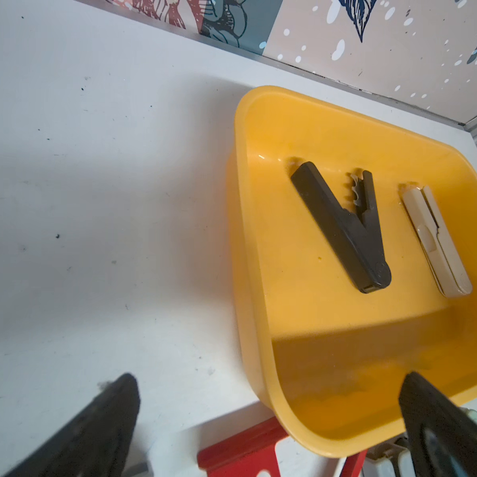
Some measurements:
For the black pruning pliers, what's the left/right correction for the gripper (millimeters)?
82 mm right
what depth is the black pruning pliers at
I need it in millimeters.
roughly 265 mm
